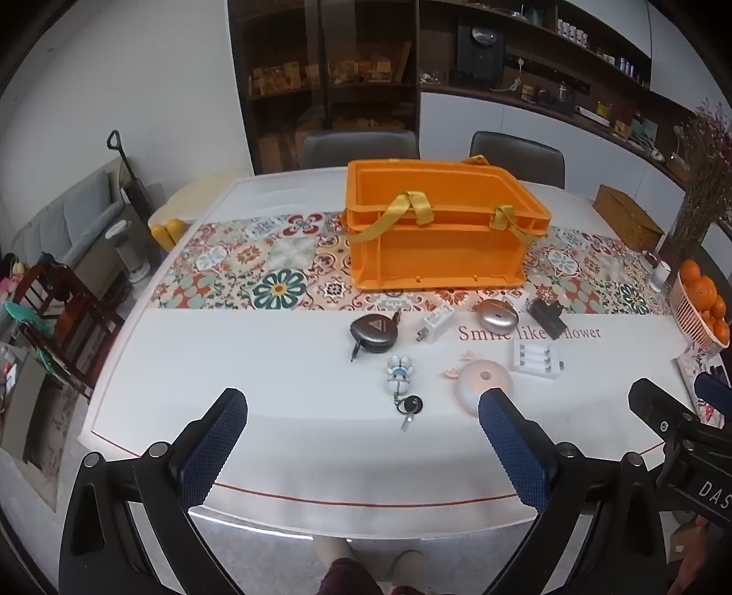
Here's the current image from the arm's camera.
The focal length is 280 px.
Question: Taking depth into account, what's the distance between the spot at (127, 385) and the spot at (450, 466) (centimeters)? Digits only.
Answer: 47.6

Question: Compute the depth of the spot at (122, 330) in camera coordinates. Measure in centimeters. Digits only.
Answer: 39.1

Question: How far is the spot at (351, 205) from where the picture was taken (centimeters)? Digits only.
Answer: 32.8

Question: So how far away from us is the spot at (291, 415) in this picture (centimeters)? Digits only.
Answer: 30.6

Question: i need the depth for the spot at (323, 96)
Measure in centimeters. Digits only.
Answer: 103.9

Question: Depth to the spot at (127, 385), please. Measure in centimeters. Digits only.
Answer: 32.1

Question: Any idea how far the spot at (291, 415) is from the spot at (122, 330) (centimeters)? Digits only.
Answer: 39.3

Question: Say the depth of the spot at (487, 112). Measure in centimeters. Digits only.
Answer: 94.3

